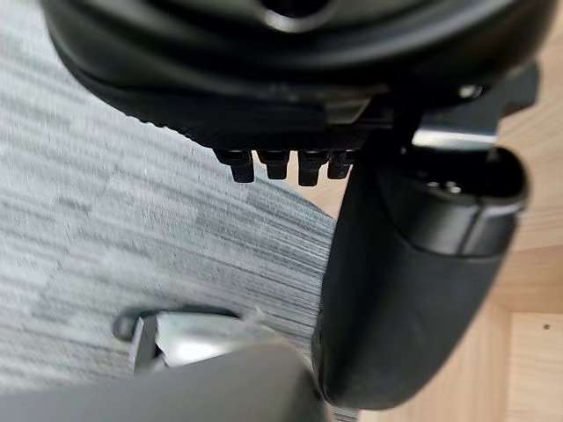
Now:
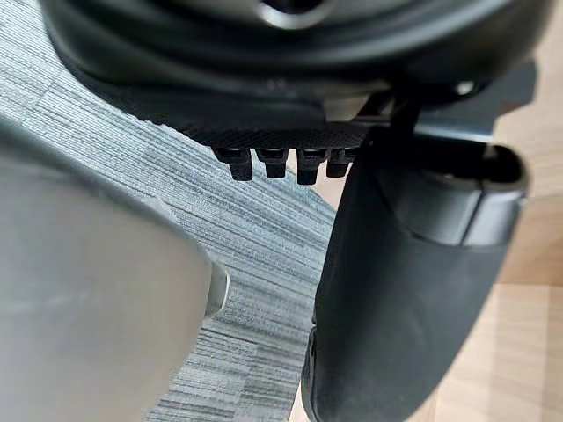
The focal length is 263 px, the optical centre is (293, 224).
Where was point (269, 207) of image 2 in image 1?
[310, 253]
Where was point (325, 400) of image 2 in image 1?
on the gripper
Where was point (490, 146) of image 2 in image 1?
on the gripper
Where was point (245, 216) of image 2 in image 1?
[289, 265]
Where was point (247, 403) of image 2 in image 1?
out of view
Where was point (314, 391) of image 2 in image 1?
on the gripper
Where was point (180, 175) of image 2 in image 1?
[227, 233]
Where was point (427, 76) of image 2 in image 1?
on the gripper
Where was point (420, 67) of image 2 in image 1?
on the gripper
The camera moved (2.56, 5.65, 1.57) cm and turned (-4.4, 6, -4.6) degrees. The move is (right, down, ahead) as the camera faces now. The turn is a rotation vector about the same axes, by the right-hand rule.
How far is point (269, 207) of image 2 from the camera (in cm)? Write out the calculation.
Same point in image 1: (310, 253)
Lens distortion: small
With the camera's turn undone = (310, 253) rotated by (4.4, -6, 4.6) degrees = (281, 233)
Shift in y = 233 - 207 = 26 px
Pixels from centre = 233 - 224 = 9 px
Depth = (focal length × move down - pixels from centre × move ahead) / shift = (263 × 5.65 - 9 × 1.57) / 26 = (1485.95 - 14.13) / 26 = 1471.82 / 26 = 56.6 cm
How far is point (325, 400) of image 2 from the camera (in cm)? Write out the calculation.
Same point in image 1: it moves with the camera, so can't triangulate
Estimated depth ≈ 6.4 cm
